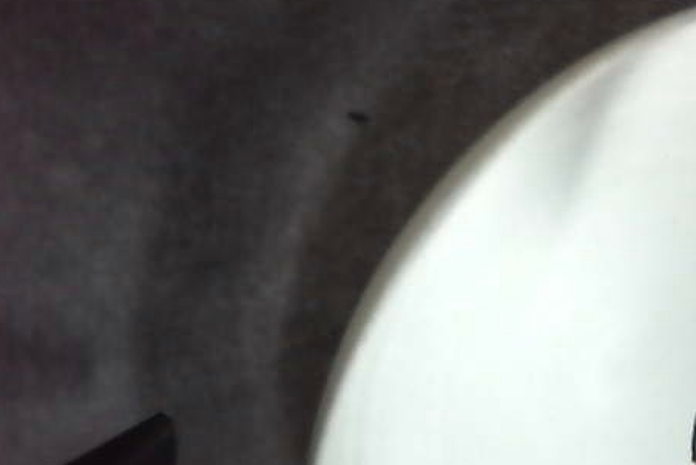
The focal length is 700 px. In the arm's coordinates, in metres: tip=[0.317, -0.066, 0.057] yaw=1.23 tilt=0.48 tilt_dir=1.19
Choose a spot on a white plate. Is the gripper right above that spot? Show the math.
White plate: at (627, 339)
Spot straight below the gripper: (374, 353)
Gap right in the image ≈ 0.077 m
Gap up in the image ≈ -0.018 m, ignoring height (the point only appears above the landing spot because of the viewpoint)
Image right, in the arm's axes = (cos(yaw), sin(yaw)) = (cos(1.23), sin(1.23)) = (0.334, 0.942)
Image up, in the arm's axes = (-sin(yaw), cos(yaw)) = (-0.942, 0.334)
Move = gap right × image right + gap up × image up = 0.077 × (0.334, 0.942) + (-0.018) × (-0.942, 0.334) = (0.043, 0.067) m
Goal = tip + move = (0.317, -0.066) + (0.043, 0.067) = (0.360, 0.001) m
Length of the move = √(0.043² + 0.067²) = 0.080 m
Lined up (within 0.02 m)? 0.080 ≥ 0.02, so no
